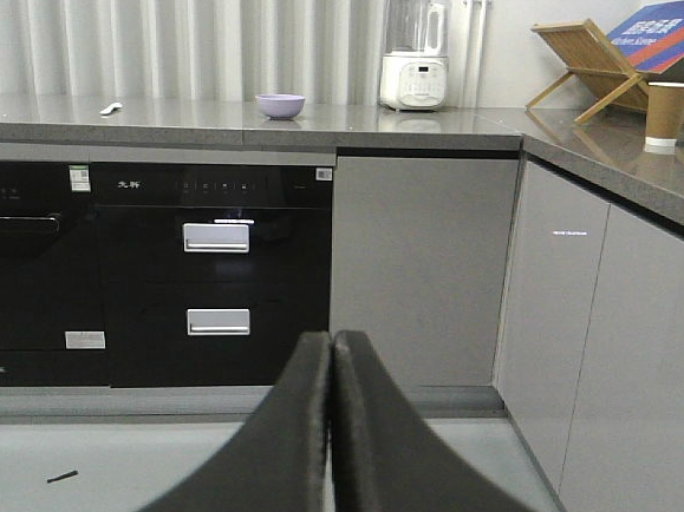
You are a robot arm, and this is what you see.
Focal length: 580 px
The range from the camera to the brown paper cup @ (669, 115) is 1.3 m.
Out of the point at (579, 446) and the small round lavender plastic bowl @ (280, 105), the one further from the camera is the small round lavender plastic bowl @ (280, 105).
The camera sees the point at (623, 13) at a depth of 2.0 m.
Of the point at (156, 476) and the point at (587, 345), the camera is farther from the point at (156, 476).
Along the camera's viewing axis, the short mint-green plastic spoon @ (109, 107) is 1.6 m out.
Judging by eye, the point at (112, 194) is 1.4 m from the camera.
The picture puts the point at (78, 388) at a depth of 1.6 m.
